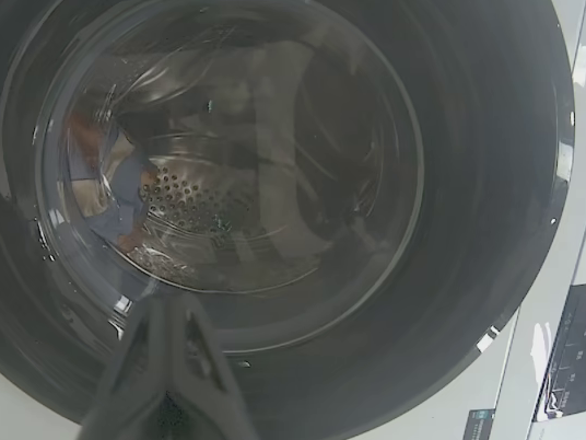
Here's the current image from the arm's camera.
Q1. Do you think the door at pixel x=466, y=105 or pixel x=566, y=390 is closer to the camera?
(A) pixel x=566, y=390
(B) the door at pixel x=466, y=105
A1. B

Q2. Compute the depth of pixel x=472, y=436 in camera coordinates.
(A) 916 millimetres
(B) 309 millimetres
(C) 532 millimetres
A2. C

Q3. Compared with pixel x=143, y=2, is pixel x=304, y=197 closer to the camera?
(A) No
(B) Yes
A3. A

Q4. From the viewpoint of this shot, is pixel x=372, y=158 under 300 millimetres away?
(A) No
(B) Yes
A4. A

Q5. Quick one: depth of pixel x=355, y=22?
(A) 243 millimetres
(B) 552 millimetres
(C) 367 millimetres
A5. C

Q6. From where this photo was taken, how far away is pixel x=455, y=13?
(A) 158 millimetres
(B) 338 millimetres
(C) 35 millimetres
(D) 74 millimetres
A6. B

